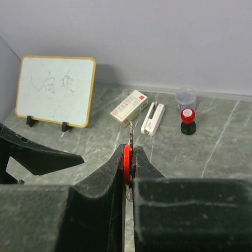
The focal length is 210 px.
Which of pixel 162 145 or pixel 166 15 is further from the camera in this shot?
pixel 162 145

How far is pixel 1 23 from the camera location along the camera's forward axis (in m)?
0.704

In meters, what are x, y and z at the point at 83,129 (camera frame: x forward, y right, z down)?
(0.661, -0.132, 0.011)

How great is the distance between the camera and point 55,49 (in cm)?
72.3

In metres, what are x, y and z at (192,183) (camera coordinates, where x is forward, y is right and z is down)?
(0.034, 0.011, 0.010)

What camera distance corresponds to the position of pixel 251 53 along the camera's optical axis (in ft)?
1.567

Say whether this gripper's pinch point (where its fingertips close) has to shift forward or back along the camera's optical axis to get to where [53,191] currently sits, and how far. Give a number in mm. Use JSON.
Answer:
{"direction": "back", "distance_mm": 115}

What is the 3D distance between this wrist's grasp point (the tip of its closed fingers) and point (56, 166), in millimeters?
190

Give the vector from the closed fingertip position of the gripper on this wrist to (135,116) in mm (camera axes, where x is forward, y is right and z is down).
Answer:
(475, 21, -44)

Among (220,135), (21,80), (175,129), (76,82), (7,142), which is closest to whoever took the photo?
(7,142)

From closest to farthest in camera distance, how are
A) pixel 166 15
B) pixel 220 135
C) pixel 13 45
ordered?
pixel 166 15
pixel 220 135
pixel 13 45

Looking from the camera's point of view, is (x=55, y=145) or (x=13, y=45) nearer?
(x=55, y=145)

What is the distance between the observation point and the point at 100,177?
0.286 ft

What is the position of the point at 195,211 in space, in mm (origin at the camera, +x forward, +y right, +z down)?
(31, 11, 13)

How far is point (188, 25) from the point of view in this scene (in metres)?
0.481

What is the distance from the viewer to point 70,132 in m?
0.667

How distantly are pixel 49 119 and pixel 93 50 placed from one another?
26.1 cm

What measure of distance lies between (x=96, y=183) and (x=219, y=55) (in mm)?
544

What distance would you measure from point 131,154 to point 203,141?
1.486ft

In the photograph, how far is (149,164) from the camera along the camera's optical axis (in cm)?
10.2

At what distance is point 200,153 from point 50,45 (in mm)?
597

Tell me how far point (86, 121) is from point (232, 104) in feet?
1.399

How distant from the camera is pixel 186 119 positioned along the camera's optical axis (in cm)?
49.8

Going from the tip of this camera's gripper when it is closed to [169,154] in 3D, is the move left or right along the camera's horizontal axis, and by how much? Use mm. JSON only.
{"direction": "right", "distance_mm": 107}

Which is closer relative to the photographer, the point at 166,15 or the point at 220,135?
the point at 166,15

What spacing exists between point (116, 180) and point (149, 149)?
18.89 inches

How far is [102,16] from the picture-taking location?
0.546 m
